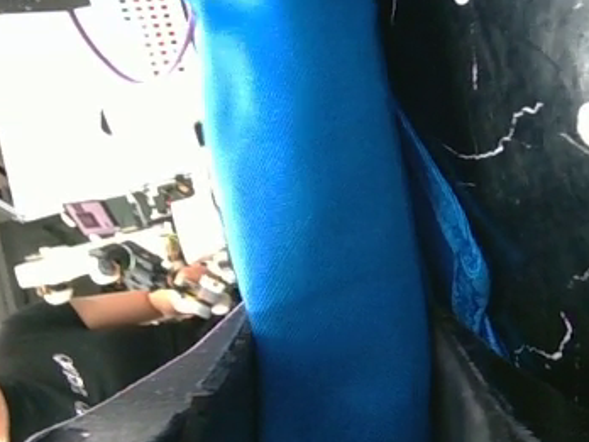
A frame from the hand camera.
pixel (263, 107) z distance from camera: 0.111 meters
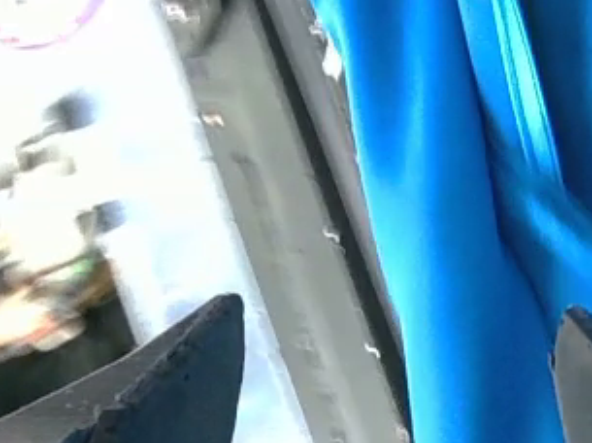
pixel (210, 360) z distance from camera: 0.128 meters
